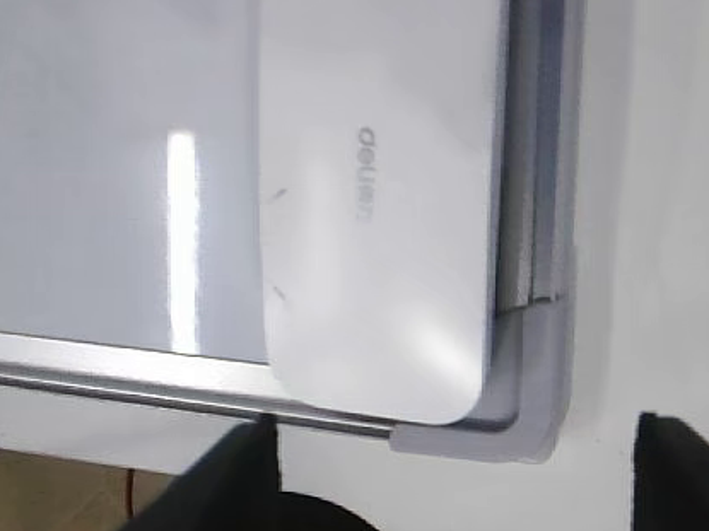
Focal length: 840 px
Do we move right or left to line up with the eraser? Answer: Left
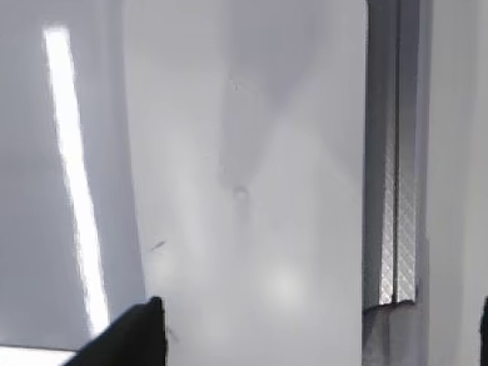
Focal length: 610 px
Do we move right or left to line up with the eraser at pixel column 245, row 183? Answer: Left
